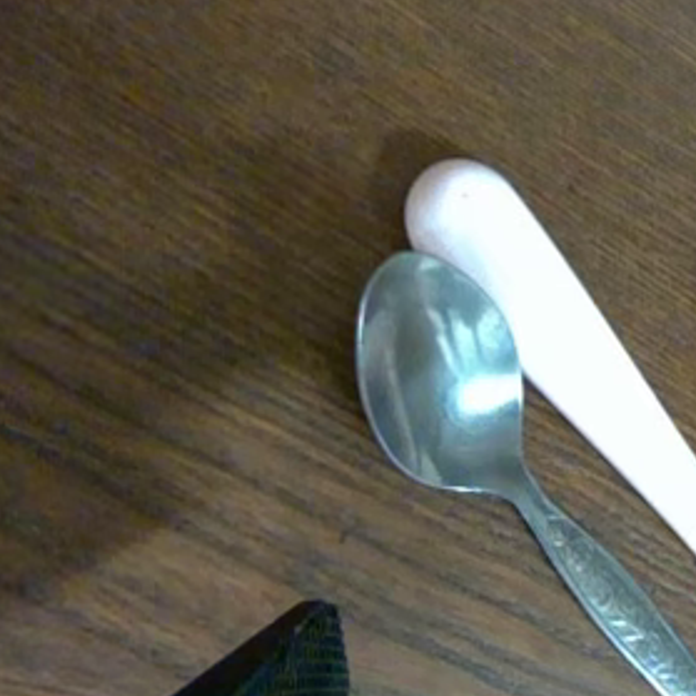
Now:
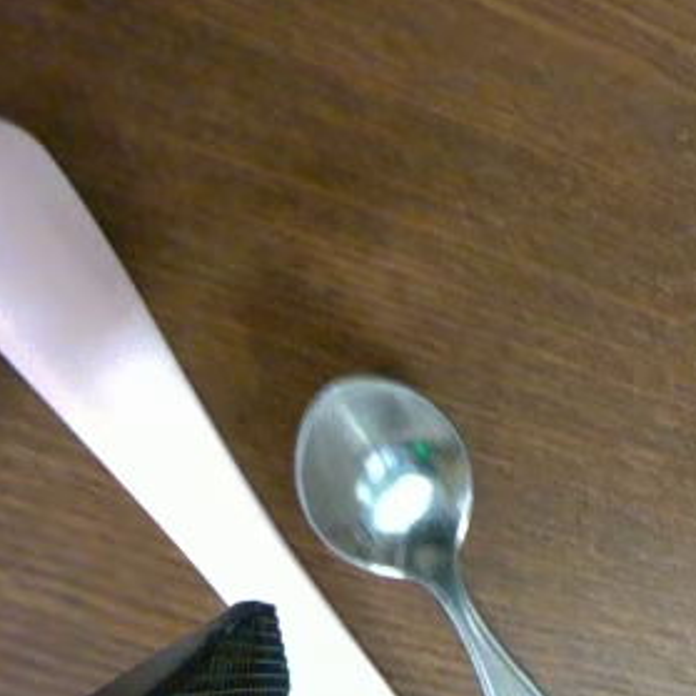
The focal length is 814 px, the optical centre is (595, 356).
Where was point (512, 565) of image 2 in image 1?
out of view
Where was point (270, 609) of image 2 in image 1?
on the gripper
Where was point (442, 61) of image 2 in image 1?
out of view
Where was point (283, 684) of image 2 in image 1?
on the gripper
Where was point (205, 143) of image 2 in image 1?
[693, 150]
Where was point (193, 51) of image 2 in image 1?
[685, 82]
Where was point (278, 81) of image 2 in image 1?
out of view
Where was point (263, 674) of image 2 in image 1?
on the gripper
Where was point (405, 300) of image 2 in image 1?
out of view
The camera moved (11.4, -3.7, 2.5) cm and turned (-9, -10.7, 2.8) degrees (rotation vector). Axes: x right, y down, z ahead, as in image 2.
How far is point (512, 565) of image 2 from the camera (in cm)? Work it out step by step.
In image 1: out of view, so can't triangulate
Estimated depth ≈ 14.9 cm
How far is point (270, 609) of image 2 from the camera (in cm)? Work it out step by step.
In image 1: it moves with the camera, so can't triangulate
Estimated depth ≈ 9.4 cm
